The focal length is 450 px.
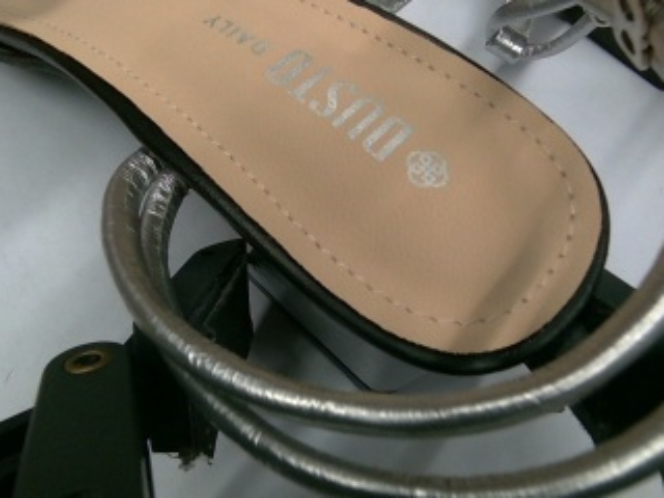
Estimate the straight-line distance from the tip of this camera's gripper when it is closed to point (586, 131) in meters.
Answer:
0.085

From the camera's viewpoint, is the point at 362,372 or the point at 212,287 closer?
the point at 212,287

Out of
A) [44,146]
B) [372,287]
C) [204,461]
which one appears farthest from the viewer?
[44,146]

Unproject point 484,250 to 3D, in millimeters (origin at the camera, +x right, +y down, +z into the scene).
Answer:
(25, 0, 72)

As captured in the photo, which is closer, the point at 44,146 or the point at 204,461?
the point at 204,461

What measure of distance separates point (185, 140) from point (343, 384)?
6.5 centimetres

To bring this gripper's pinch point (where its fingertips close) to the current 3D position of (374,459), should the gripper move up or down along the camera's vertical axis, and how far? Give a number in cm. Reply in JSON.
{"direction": "down", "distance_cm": 3.9}

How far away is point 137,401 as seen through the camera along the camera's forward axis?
63mm

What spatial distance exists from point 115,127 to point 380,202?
0.301 ft

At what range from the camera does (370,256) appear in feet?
0.239

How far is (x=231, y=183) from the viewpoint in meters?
0.079

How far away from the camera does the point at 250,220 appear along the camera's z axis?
0.076 meters

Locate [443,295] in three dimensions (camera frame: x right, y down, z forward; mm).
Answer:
(17, 7, 70)

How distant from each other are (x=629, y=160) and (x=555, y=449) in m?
0.091

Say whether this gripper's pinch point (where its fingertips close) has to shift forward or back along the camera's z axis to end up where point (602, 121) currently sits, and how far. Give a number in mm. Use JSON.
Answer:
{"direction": "forward", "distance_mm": 29}

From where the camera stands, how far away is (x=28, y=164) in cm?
12.4

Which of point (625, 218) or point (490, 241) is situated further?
point (625, 218)

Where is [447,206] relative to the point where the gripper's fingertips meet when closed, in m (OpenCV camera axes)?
(0.006, -0.015, -0.037)

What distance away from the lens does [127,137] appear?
5.07 inches

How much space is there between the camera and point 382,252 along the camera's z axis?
0.240 ft

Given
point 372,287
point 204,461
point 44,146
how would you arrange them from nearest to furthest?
point 372,287
point 204,461
point 44,146

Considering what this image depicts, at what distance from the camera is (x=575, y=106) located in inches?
5.62

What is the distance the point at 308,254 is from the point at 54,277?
7.7 centimetres

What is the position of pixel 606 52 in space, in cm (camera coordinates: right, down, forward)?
(9.5, -6.8, 15.2)

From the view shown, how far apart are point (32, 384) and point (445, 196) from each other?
0.102 metres

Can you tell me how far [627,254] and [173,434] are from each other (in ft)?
0.414

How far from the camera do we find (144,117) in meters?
0.086
